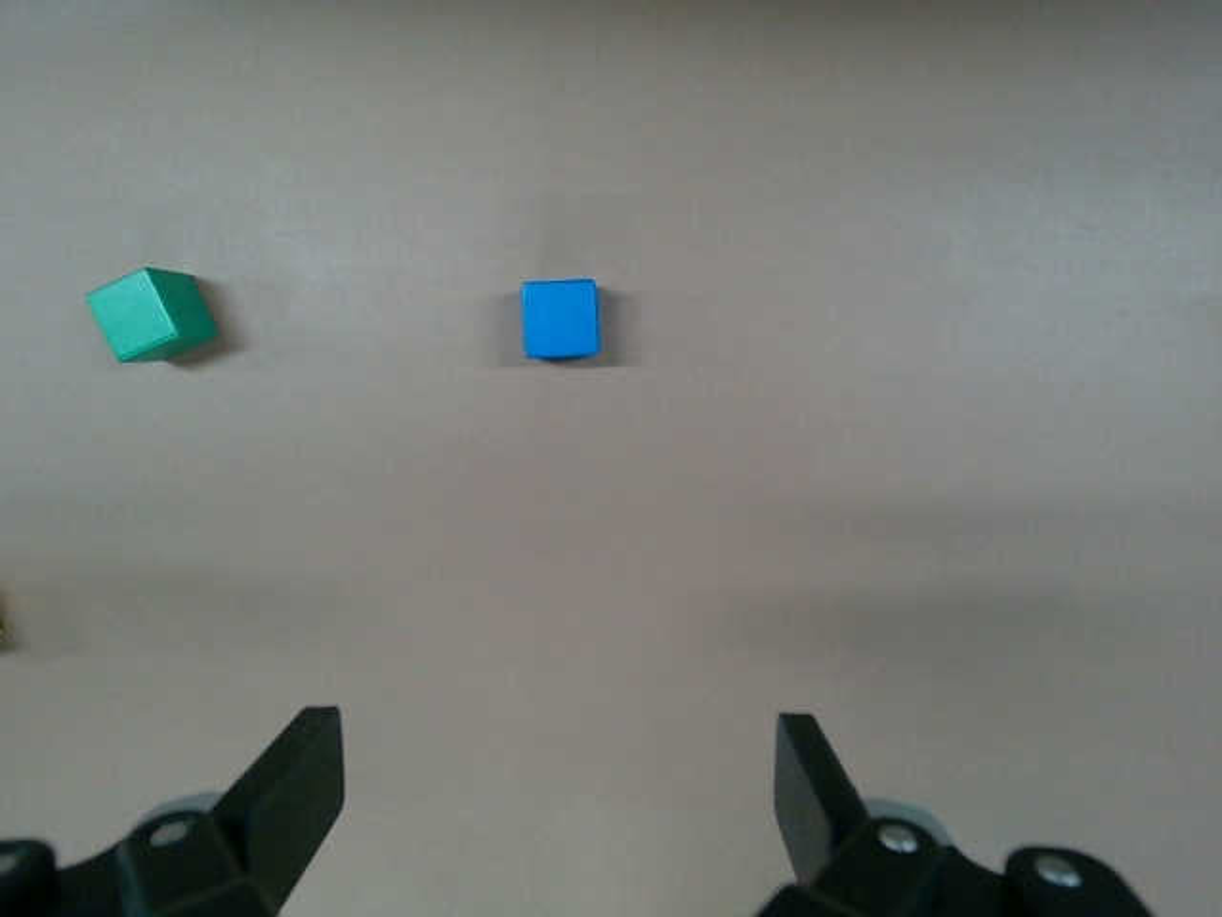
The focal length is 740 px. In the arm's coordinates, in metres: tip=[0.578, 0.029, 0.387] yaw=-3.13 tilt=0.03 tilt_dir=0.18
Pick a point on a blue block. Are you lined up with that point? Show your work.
Blue block: pixel (558, 306)
Spot straight below the gripper: (613, 477)
Offset right in the image ≈ -0.032 m
Offset up in the image ≈ 0.120 m
Image right, in the arm's axes = (cos(yaw), sin(yaw)) = (cos(-3.13), sin(-3.13)) = (-1.000, -0.012)
Image up, in the arm's axes = (-sin(yaw), cos(yaw)) = (0.012, -1.000)
Move = offset right * image right + offset up * image up = -0.032 * (-1.000, -0.012) + 0.120 * (0.012, -1.000) = (0.033, -0.120) m
Goal = tip + move = (0.578, 0.029) + (0.033, -0.120) = (0.611, -0.091) m
Length of the move = sqrt(0.033^2 + (-0.120)^2) = 0.124 m
Lined up (within 0.02 m)? 0.124 >= 0.02, so no
